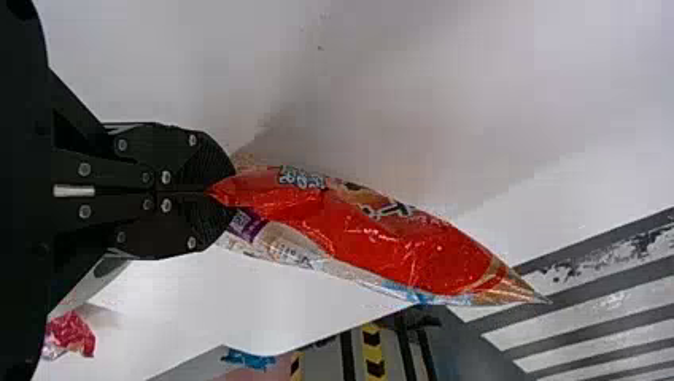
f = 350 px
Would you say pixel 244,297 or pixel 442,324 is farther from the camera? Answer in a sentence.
Pixel 442,324 is more distant.

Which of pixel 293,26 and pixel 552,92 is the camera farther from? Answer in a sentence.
That's pixel 552,92.

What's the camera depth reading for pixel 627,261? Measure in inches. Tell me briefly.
80.3 inches from the camera.

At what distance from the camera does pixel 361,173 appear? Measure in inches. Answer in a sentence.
It's roughly 12.5 inches from the lens.

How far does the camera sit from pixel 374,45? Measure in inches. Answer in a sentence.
That's 9.1 inches.

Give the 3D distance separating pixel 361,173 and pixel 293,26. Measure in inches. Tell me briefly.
Estimated: 5.5 inches.

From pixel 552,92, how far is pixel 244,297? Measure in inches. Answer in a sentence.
It's about 16.1 inches.

